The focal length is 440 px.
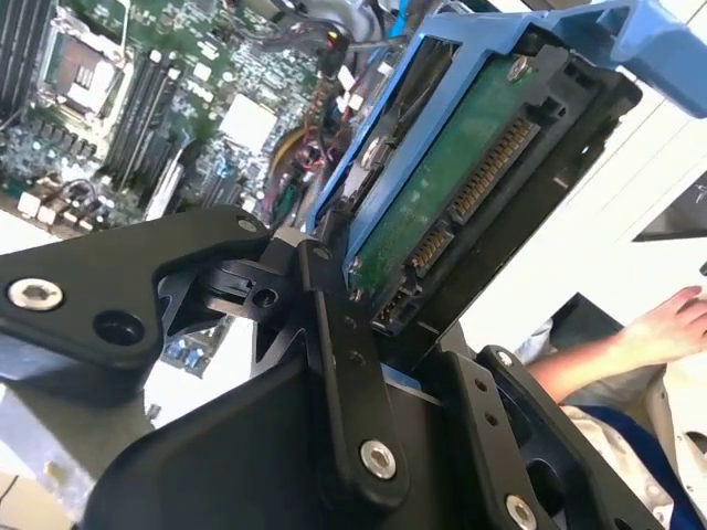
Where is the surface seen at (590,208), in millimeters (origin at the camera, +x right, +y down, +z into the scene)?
(292, -67, 531)

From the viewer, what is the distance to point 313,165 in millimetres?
461

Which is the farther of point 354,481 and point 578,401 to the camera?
point 578,401

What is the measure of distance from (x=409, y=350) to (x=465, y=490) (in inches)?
1.66

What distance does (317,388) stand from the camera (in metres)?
0.077

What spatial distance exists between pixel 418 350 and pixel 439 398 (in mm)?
16

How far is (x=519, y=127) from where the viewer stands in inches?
3.58

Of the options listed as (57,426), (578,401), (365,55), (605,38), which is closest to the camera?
(57,426)

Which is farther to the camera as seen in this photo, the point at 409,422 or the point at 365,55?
the point at 365,55

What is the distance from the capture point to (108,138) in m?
0.467

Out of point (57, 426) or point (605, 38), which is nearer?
point (57, 426)

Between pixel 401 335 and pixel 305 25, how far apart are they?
400 millimetres

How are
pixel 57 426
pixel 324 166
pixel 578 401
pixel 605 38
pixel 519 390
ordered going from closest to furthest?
pixel 57 426
pixel 605 38
pixel 519 390
pixel 324 166
pixel 578 401

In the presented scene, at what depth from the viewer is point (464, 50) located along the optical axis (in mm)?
117

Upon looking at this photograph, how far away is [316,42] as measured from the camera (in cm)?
42.7

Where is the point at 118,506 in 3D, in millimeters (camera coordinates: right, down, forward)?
(-28, 29, 52)

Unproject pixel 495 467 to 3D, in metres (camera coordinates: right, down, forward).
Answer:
(0.025, 0.036, 0.076)

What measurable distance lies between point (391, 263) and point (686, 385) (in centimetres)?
127.9

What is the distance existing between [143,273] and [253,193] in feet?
1.413

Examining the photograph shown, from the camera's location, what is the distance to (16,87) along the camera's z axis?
444 millimetres

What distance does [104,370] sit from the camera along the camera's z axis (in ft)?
0.203

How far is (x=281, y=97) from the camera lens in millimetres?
449
